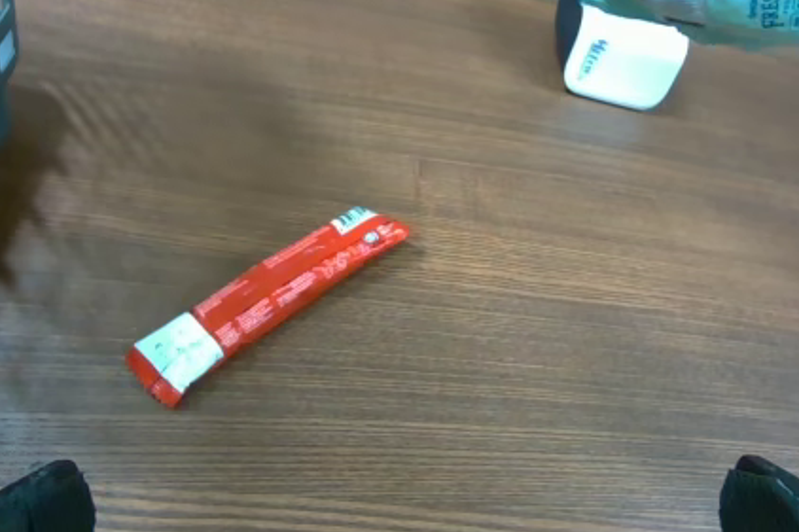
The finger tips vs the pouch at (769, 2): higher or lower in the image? The finger tips are lower in the image.
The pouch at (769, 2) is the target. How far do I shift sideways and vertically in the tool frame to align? Move the gripper 7.3 cm right and 6.8 cm up.
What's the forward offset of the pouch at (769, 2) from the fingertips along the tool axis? Approx. 6.4 cm.
